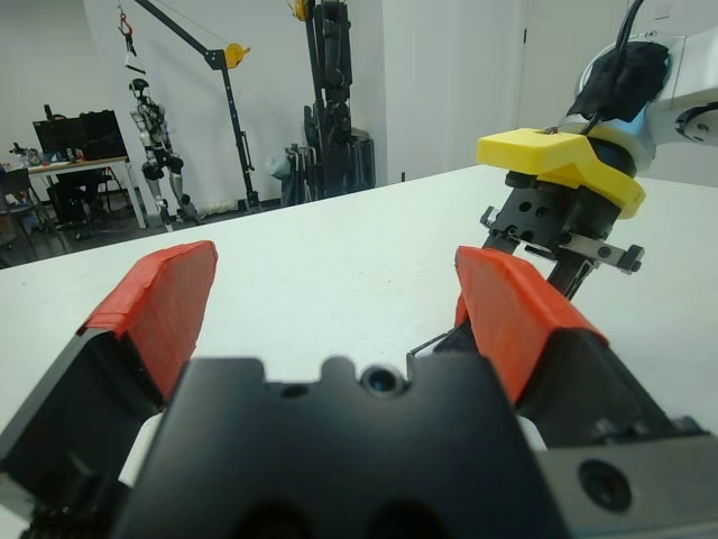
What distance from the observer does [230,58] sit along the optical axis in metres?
2.197

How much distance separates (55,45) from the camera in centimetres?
258.5

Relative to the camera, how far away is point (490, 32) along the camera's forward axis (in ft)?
7.044

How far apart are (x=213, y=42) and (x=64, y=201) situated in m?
1.731

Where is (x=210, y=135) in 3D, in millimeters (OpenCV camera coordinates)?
(-1035, -1196, 2743)

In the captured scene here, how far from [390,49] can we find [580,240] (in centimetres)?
226.4

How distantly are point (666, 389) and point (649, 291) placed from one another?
16.7 cm

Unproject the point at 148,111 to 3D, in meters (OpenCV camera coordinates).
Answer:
(-1.151, -1.040, 2.048)

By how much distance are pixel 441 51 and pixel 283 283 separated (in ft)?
7.710

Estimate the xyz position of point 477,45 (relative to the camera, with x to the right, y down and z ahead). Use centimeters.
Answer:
(89.7, -152.2, 215.4)

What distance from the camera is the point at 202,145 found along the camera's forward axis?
275.8 centimetres

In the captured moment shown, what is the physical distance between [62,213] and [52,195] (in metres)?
0.156

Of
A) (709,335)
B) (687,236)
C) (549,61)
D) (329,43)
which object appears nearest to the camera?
(709,335)

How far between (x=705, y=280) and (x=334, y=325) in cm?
41.3

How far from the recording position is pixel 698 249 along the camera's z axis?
43.1 cm

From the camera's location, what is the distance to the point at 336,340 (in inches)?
11.09

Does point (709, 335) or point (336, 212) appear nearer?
point (709, 335)

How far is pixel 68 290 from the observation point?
41.0 centimetres

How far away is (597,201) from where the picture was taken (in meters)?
0.199

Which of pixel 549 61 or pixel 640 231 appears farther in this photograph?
pixel 549 61

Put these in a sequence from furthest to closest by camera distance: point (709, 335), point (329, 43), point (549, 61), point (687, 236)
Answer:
point (549, 61)
point (329, 43)
point (687, 236)
point (709, 335)

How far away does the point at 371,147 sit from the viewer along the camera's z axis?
2.344 m

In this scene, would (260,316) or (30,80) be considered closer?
(260,316)
